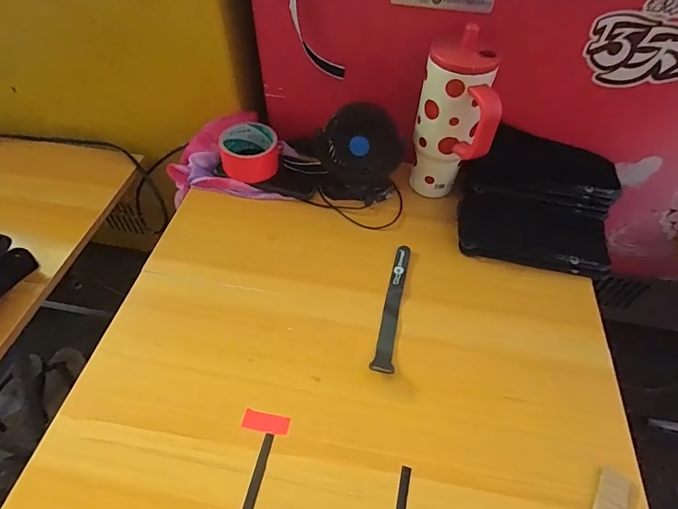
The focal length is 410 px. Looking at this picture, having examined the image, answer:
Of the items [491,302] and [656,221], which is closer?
[491,302]

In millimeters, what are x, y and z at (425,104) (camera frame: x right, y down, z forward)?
(113, -197, 533)

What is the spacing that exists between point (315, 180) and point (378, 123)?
0.126 m

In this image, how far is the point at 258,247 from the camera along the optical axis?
58.0cm

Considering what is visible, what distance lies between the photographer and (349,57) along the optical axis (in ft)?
1.883

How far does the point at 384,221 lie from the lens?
60.7 cm

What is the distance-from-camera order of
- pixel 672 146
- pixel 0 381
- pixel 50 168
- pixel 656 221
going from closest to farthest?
pixel 672 146, pixel 656 221, pixel 50 168, pixel 0 381

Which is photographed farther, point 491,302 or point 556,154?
point 556,154

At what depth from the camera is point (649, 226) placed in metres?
0.700

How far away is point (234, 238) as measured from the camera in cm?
58.4

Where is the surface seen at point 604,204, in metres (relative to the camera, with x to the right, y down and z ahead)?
(0.379, -0.071, 0.578)

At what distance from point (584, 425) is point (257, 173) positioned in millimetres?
523

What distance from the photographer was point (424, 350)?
47.6cm

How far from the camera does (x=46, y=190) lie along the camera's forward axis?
786 mm

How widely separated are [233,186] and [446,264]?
1.121 feet

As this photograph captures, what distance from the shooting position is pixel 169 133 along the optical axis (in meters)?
0.867

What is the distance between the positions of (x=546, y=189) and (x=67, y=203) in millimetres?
864

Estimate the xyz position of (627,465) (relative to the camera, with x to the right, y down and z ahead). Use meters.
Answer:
(0.284, 0.208, 0.399)

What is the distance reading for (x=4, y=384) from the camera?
3.187 ft

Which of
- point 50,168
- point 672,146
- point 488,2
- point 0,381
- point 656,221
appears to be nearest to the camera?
point 488,2

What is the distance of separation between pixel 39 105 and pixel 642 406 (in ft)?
4.841

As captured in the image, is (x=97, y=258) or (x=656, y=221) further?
(x=97, y=258)

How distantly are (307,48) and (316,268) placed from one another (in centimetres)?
30.3
